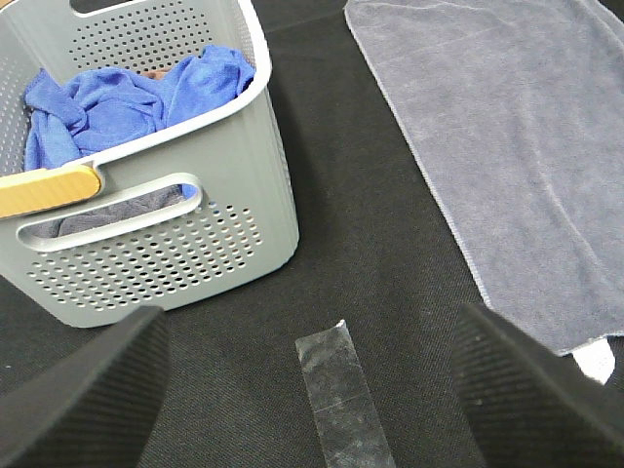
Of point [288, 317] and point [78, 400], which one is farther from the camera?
point [288, 317]

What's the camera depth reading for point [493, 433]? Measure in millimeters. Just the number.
100

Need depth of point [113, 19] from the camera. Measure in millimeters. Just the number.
572

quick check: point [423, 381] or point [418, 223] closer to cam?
point [423, 381]

